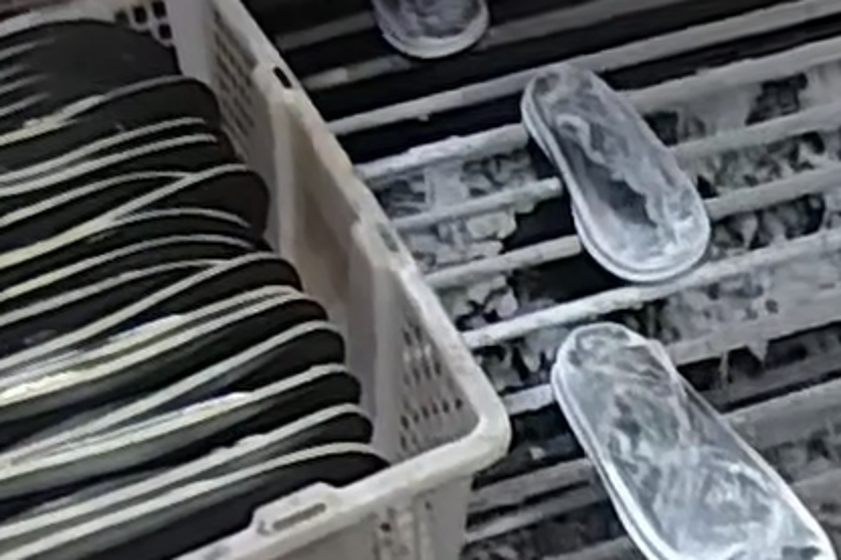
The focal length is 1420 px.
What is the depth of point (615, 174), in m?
1.097
